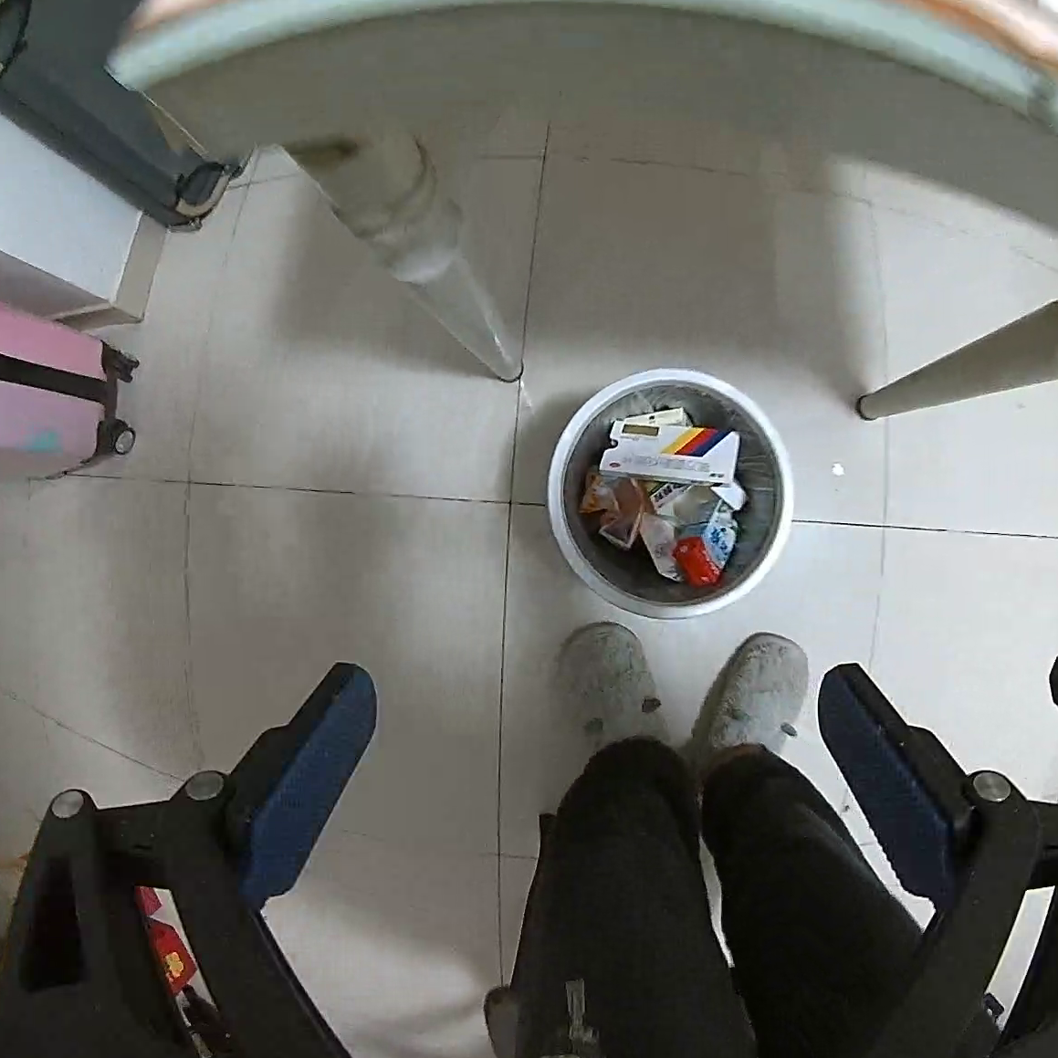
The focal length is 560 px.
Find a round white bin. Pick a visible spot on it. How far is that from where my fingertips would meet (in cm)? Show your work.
Where the fingertips would meet: pixel (594, 653), depth ≈ 13.1 cm
Round white bin: pixel (769, 482), depth ≈ 58.2 cm
Ahead = object depth - fingertip depth = 58.2 - 13.1 = 45.1 cm
Right of the fingertips ≈ 18.7 cm
Down from the fingertips ≈ -6.2 cm
Straight-line distance = √(ahead² + right² + down²) = √(45.1² + 18.7² + (-6.2)²) = 49.2 cm
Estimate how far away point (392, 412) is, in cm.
69.1
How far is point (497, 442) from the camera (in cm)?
68.9
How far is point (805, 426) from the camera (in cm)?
68.0
